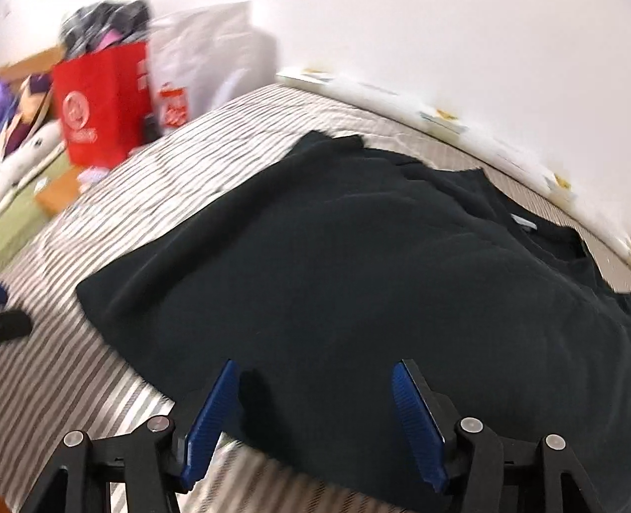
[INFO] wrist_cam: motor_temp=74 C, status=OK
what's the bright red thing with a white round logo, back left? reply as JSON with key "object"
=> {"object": "bag"}
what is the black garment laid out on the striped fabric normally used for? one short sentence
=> It's worn as clothing on the upper body.
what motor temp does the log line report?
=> 74 C
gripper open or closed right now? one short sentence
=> The gripper is open, with a wide gap between its fingers.
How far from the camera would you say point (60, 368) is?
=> 148 mm.
